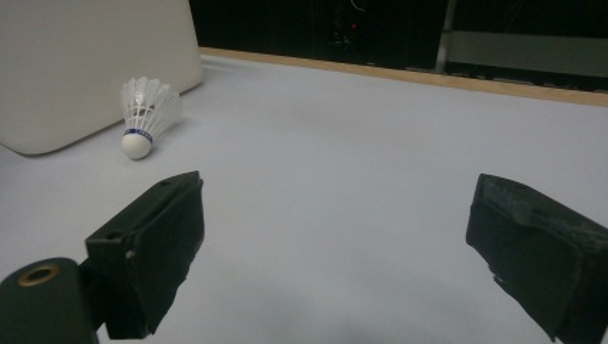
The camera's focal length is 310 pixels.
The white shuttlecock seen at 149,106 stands 54 mm high.
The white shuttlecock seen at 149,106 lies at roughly 310 mm from the camera.
